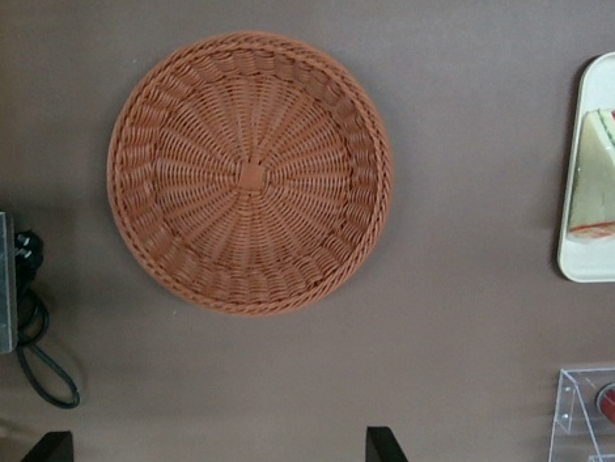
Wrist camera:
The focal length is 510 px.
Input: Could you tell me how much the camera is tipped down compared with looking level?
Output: roughly 76°
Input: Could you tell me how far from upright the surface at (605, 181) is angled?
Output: roughly 4°
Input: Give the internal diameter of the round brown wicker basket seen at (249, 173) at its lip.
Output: roughly 269 mm
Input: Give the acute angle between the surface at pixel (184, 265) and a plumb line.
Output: roughly 41°
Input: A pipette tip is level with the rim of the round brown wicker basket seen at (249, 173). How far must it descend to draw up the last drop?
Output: roughly 46 mm
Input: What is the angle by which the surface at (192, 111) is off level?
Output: roughly 9°
